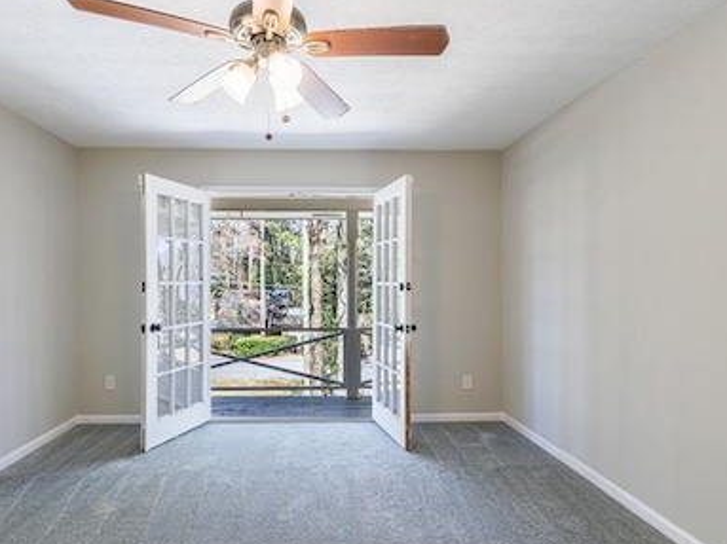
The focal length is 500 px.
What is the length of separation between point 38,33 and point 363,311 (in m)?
3.88

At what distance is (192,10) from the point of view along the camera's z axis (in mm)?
1995

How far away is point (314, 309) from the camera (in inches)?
240

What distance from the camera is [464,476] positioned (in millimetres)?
2998

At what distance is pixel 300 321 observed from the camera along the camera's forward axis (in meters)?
6.10

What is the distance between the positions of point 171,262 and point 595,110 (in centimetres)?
288

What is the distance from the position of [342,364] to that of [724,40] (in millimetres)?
3947

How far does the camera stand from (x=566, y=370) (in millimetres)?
3321

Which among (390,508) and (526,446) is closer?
(390,508)

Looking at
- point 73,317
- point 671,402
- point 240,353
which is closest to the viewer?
point 671,402

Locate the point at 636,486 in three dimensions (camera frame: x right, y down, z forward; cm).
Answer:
(133, 107, 263)

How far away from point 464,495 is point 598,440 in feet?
2.76

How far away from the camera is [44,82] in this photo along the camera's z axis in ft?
8.46

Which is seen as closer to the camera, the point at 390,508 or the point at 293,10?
the point at 293,10

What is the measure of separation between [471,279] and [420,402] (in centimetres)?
110

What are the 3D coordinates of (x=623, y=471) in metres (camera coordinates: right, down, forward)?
(1.31, 1.04, 2.74)

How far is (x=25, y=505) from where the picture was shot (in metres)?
2.33

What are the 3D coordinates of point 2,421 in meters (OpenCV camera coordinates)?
(-2.22, 0.92, 2.78)

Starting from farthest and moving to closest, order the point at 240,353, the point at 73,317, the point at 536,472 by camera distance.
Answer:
the point at 240,353 → the point at 73,317 → the point at 536,472

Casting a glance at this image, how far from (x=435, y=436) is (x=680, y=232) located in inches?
83.7

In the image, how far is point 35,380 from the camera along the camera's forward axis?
10.3 feet

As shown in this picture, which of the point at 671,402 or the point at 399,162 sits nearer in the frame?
the point at 671,402

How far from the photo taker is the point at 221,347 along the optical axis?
19.5 feet
